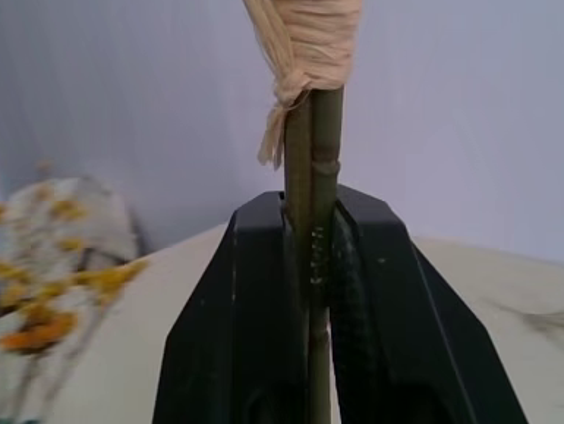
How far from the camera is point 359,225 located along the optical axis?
0.08m

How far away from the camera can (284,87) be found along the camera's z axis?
0.08m

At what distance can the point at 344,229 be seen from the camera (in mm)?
82

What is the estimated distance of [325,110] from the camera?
0.266ft

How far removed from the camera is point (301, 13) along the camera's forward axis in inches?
3.05

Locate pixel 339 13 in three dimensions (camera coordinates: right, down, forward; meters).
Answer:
(0.008, -0.027, 0.078)

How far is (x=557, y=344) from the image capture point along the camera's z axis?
0.55 metres

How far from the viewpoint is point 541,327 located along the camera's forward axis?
0.57 metres

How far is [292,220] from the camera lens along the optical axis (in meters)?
0.09

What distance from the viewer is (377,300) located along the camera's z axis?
2.66 inches
